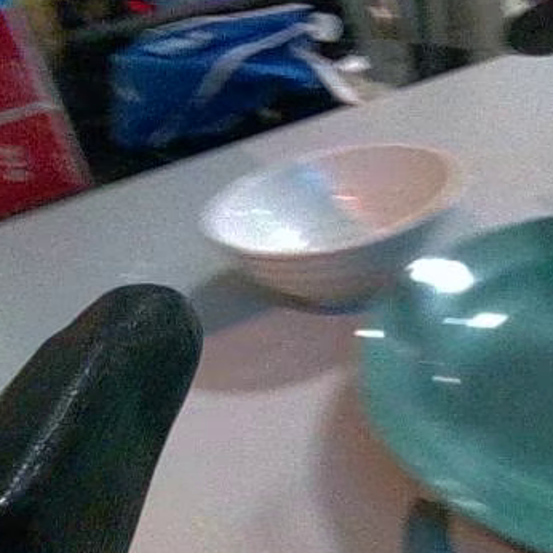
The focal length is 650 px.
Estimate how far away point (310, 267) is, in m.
0.34
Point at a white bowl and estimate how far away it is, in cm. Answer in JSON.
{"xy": [326, 224], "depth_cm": 45.9}
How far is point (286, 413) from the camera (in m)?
0.32
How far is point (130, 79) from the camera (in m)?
0.83
